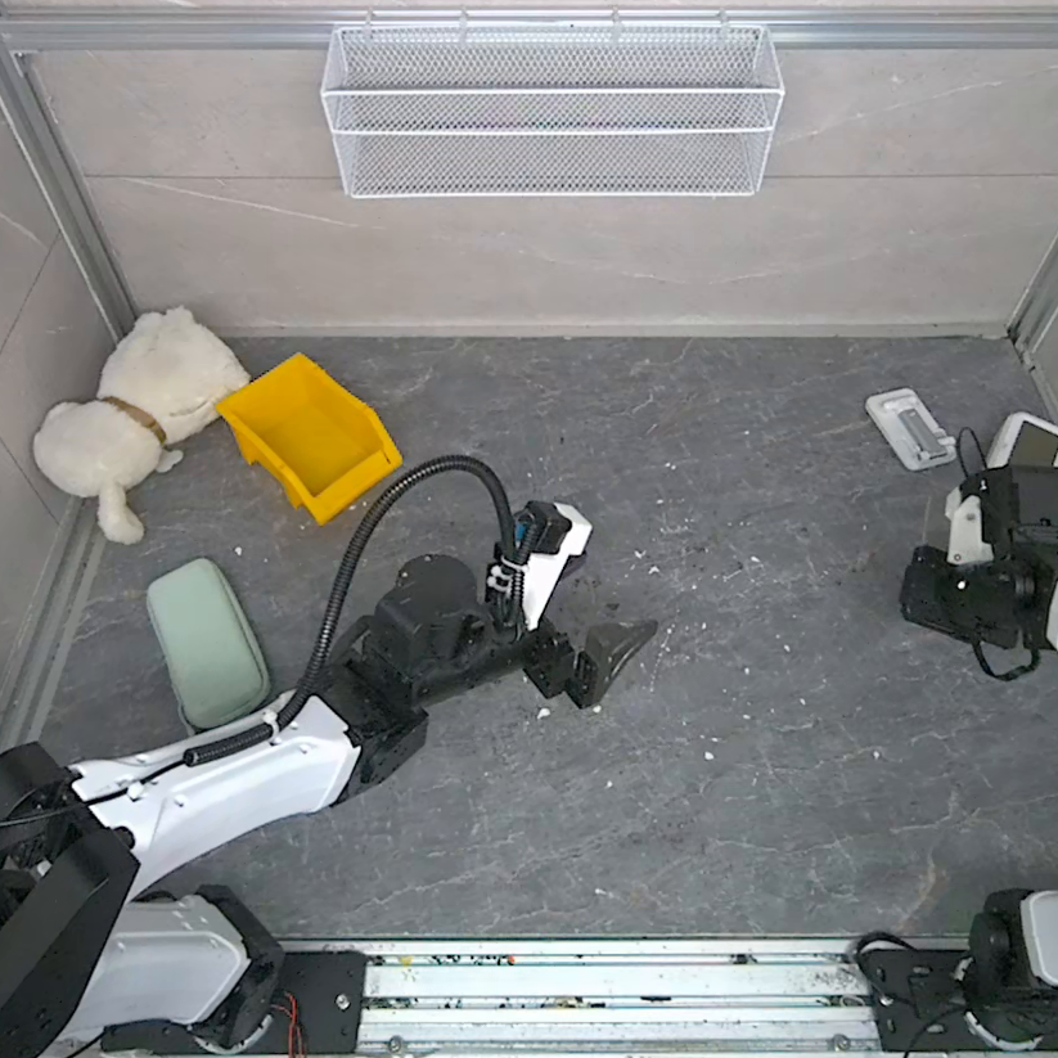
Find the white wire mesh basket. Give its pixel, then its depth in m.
(422, 121), 0.905 m
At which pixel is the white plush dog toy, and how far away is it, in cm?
(163, 374), 107.3 cm
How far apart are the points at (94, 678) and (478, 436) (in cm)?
48.1
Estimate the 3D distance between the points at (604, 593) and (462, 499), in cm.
19.6
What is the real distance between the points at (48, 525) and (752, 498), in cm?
81.5
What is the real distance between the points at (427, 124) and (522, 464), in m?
0.40
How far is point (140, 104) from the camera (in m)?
1.02
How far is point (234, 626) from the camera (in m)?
0.94
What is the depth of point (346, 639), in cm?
67.0
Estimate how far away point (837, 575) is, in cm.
101.0
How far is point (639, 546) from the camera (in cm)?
102.8
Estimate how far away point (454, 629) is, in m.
0.64
